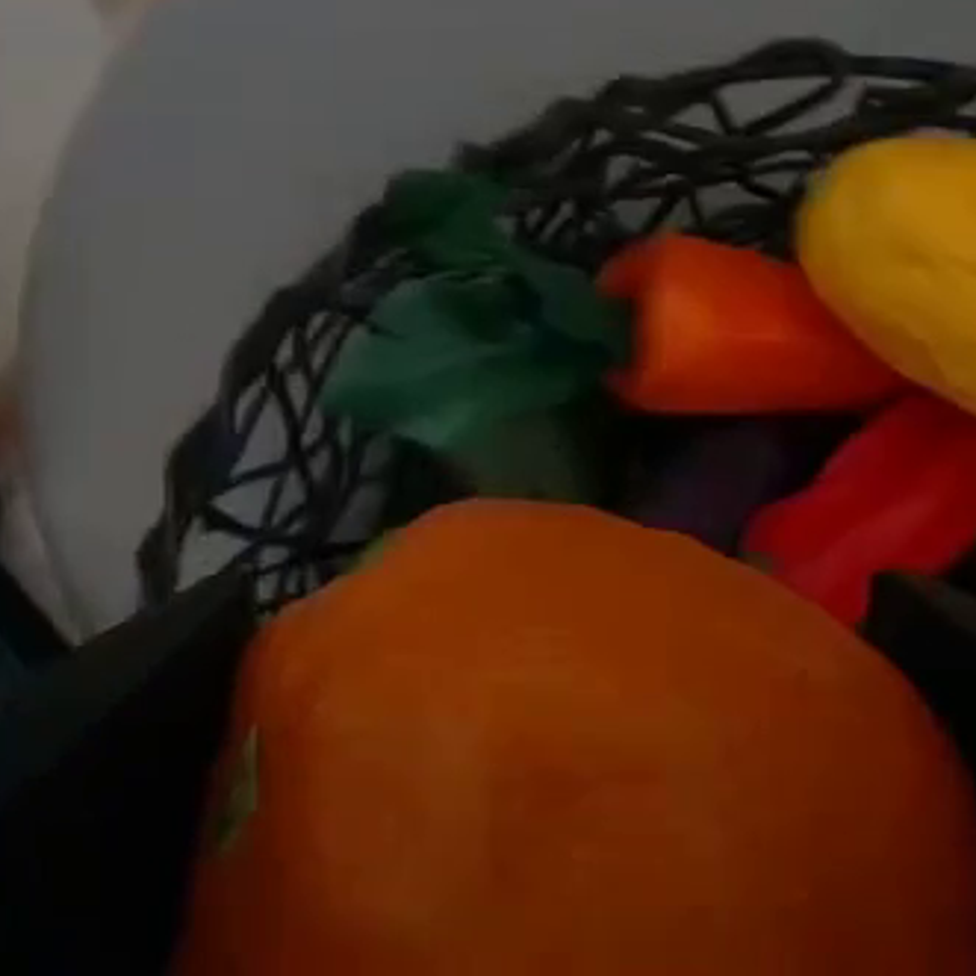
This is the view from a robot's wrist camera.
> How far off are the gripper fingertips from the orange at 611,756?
The separation between the fingertips and the orange at 611,756 measures 3.9 centimetres.
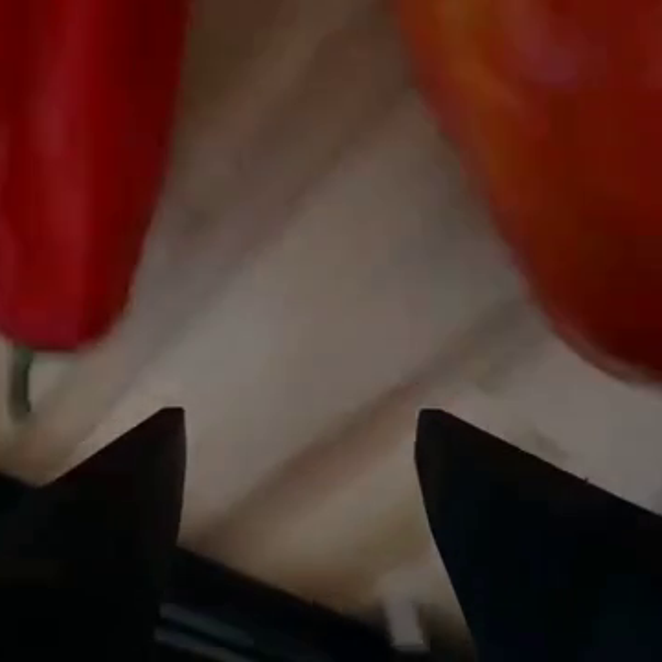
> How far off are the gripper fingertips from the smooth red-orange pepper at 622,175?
The separation between the fingertips and the smooth red-orange pepper at 622,175 measures 6.5 centimetres.
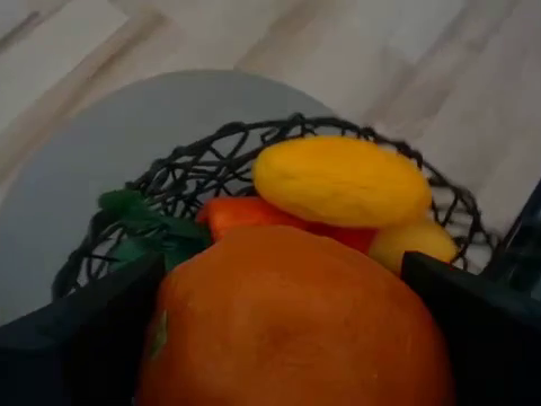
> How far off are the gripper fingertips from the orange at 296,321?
The separation between the fingertips and the orange at 296,321 measures 4.0 centimetres.
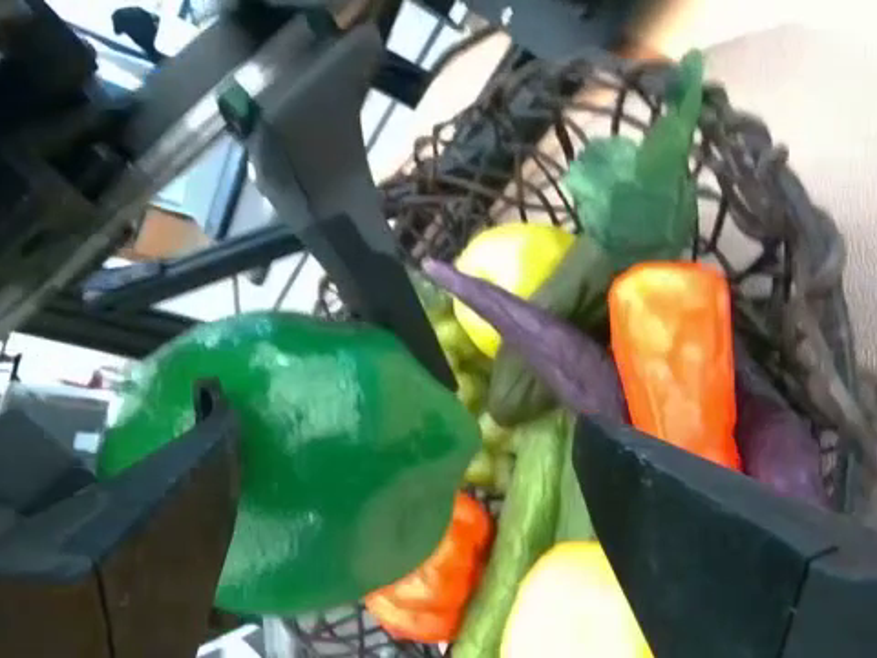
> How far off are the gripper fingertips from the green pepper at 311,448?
The separation between the fingertips and the green pepper at 311,448 measures 1.9 centimetres.
